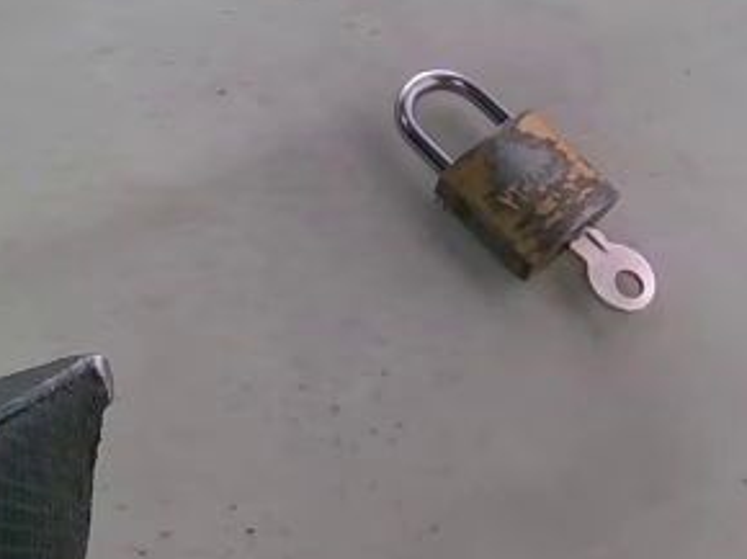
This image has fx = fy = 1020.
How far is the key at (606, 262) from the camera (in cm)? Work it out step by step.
Real size ≈ 1.7 cm
Opposite edges: (582, 238), (647, 303)
Apparent size = sqrt((647 - 582)^2 + (303 - 238)^2) = 92 px
Depth = focal length * real size / apparent size = 1020 * 1.7 / 92 = 18.8 cm
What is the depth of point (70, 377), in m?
0.092
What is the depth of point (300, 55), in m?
0.196
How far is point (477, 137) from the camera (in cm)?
19.3
